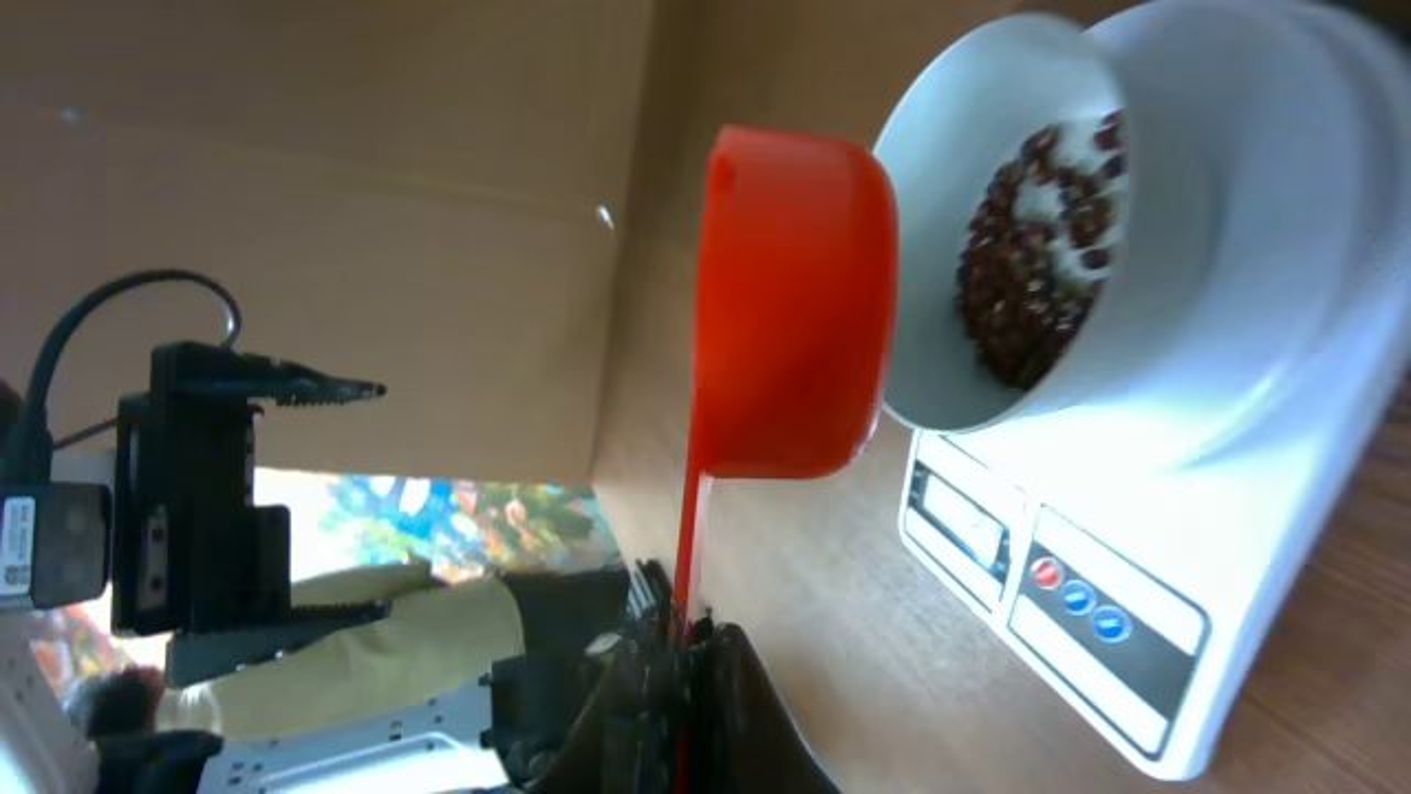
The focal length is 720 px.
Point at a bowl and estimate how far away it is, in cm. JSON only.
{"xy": [1021, 78], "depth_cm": 21.8}
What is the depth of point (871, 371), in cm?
10.4
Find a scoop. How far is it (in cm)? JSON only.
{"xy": [796, 279], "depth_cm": 10.2}
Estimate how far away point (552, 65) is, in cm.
90.8
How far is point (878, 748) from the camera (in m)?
0.371
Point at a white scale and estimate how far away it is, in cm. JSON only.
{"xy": [1125, 576], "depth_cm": 22.4}
